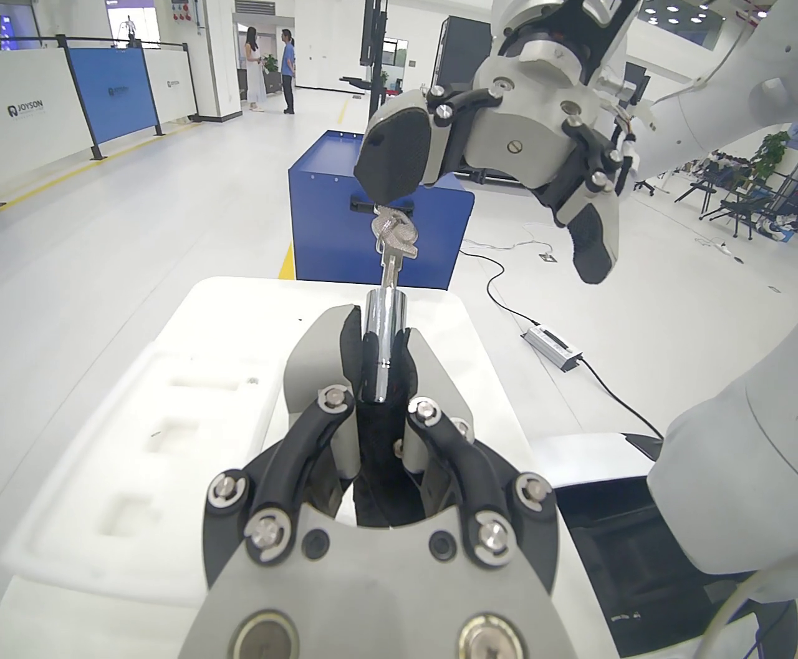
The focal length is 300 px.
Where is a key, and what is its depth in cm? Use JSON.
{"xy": [394, 232], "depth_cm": 14.6}
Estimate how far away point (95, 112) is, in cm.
288.7
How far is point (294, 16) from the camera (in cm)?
507.4
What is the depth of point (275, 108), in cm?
613.4
